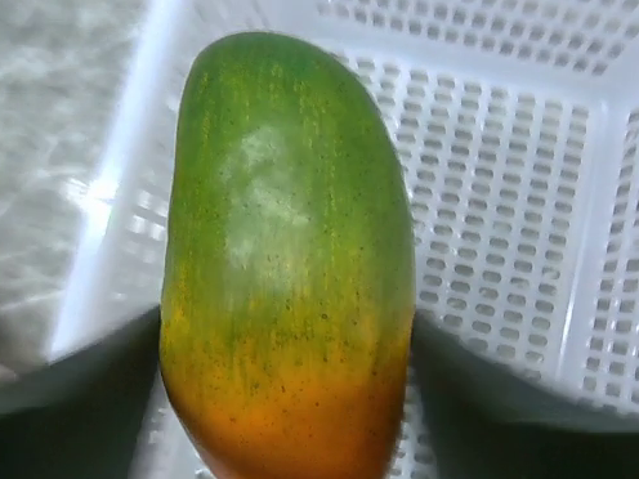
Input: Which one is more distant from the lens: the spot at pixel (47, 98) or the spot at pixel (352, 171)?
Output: The spot at pixel (47, 98).
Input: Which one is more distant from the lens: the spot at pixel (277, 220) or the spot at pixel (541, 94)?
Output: The spot at pixel (541, 94).
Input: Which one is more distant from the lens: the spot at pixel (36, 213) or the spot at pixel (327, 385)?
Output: The spot at pixel (36, 213).
